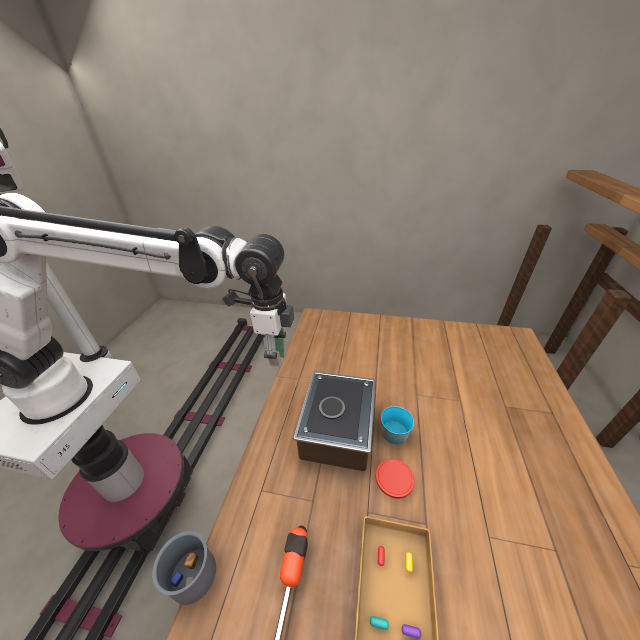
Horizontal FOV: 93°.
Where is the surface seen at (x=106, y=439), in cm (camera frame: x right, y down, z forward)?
(-79.8, 44.7, 112.6)

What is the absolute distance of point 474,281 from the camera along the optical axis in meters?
2.247

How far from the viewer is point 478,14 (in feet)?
4.757

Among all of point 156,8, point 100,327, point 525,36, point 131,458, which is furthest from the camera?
point 100,327

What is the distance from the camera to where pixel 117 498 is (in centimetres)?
122.7

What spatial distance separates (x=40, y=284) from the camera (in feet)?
2.275

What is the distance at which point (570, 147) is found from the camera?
5.504 feet

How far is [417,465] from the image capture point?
30.74 inches

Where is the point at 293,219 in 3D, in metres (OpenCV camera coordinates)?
(-0.197, -0.746, 2.236)

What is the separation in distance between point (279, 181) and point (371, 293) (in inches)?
43.16

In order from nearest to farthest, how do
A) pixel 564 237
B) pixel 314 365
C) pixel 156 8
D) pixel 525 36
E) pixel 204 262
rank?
pixel 204 262
pixel 314 365
pixel 525 36
pixel 156 8
pixel 564 237

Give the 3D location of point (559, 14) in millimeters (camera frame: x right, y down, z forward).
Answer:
(1114, -1421, 1400)

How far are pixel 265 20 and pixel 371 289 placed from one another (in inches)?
68.84

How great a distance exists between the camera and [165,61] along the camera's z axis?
1809mm

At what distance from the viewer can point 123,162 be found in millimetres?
2232

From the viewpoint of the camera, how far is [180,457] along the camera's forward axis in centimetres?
138.4

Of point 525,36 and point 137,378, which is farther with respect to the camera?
point 525,36

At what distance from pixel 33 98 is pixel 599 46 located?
3043 millimetres

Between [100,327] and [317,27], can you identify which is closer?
[317,27]

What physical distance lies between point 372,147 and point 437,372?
4.919 feet

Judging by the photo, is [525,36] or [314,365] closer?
[314,365]

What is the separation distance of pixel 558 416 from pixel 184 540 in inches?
40.41

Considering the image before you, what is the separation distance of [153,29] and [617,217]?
9.701 feet
